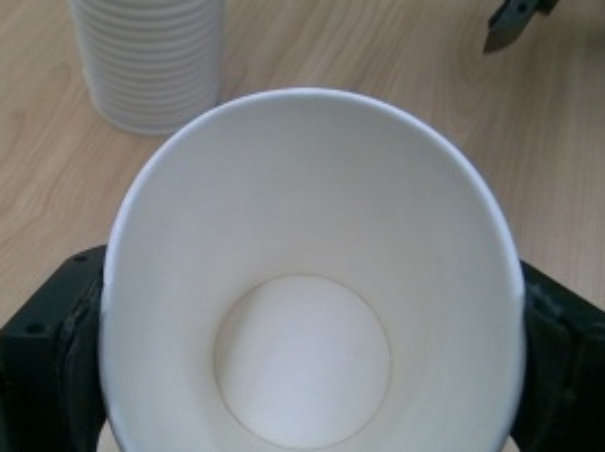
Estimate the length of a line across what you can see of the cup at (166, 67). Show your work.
Physical size ≈ 6.6 cm
Endpoints: (84, 67), (219, 67)
Size in pixels = 219 − 84 = 135 px
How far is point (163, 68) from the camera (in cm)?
22.4
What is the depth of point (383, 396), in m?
0.125
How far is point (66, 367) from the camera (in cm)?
7.2
